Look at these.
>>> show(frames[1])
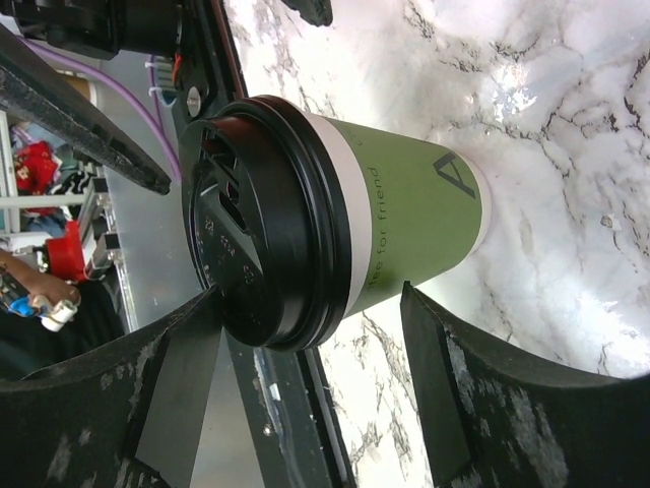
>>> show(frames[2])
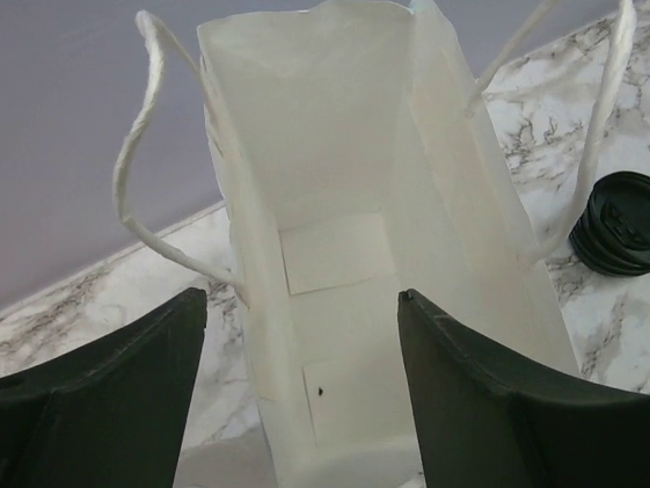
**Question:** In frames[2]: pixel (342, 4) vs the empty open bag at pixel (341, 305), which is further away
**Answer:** I think the empty open bag at pixel (341, 305).

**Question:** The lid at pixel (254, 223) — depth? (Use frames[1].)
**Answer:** Somewhere near 11 centimeters.

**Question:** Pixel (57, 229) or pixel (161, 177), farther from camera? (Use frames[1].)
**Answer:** Pixel (57, 229) lies farther out.

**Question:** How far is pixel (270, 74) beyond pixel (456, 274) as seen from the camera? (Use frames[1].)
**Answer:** It's 11 centimeters deeper.

